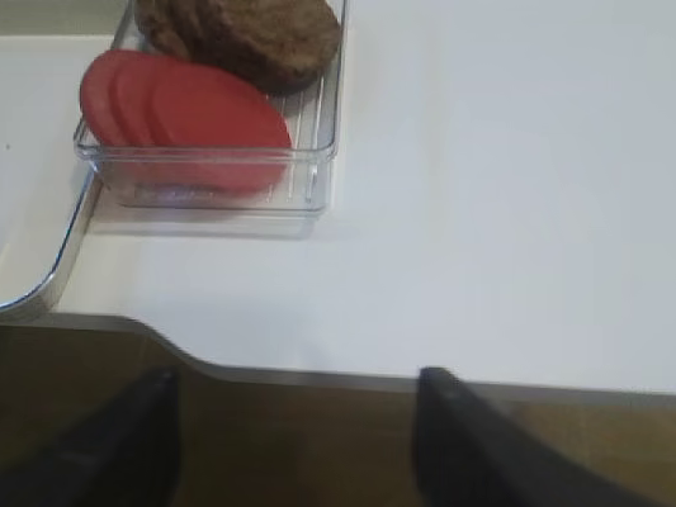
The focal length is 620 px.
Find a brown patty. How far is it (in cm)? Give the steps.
Pixel: (278, 44)
Opposite edges: (211, 46), (338, 46)
Apparent size = 338 - 211 = 127 px
Physical size ≈ 8.0 cm
Distance from the camera = focal length * physical size / apparent size = 620 * 8.0 / 127 = 39.1 cm
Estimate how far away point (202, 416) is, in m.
1.127
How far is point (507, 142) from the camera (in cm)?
36.1
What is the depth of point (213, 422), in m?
1.118
